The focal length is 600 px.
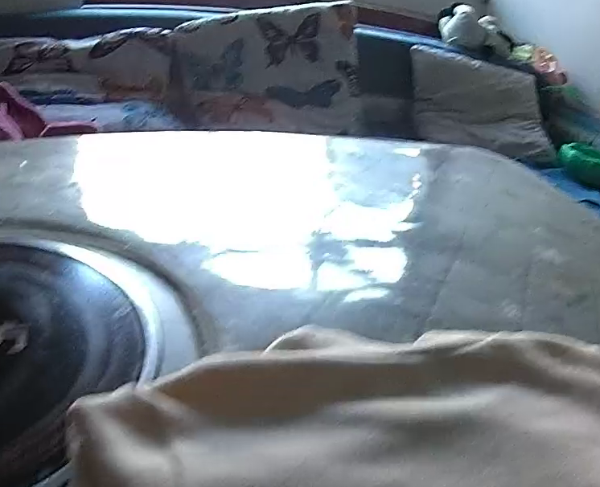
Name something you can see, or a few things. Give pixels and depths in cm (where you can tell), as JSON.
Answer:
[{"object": "glass-topped table", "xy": [265, 210]}, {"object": "cream garment", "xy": [410, 444], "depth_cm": 20.3}]

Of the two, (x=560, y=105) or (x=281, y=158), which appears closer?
(x=281, y=158)

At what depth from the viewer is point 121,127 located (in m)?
1.553

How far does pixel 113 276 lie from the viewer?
33.0 cm

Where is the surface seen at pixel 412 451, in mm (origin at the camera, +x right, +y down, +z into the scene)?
(41, 73, 201)

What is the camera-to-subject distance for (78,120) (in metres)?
1.503

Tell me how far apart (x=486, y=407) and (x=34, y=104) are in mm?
1664

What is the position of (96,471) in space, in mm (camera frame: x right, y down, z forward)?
(-64, 70, 170)

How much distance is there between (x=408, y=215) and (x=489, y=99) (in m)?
1.929

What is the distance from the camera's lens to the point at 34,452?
202 millimetres

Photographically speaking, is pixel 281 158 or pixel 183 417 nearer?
pixel 183 417

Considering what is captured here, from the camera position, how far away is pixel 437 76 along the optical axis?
2.169 metres

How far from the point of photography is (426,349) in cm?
25.1

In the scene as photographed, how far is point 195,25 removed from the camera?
1774 mm

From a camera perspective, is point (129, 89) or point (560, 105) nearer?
point (129, 89)

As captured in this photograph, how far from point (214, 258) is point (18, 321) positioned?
0.416ft

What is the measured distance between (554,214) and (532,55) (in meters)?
2.270

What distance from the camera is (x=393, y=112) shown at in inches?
86.48
